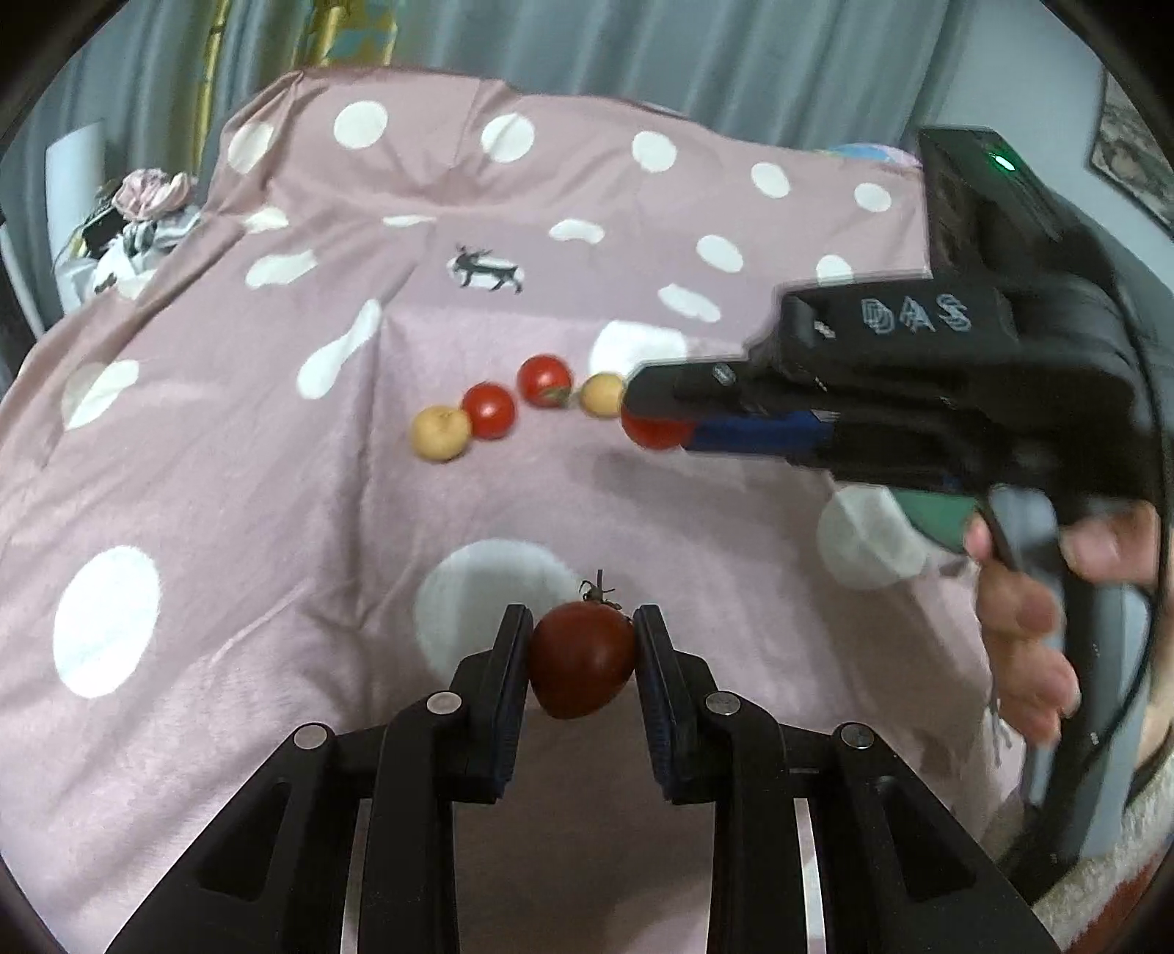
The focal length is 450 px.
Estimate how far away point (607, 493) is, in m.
0.21
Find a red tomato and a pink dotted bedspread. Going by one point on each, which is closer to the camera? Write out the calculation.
Red tomato: pixel (491, 409), depth ≈ 20.0 cm
Pink dotted bedspread: pixel (234, 558), depth ≈ 13.5 cm
Depths: 13.5 < 20.0
Closer: pink dotted bedspread
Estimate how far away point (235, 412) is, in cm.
18.0
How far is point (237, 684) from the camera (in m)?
0.09
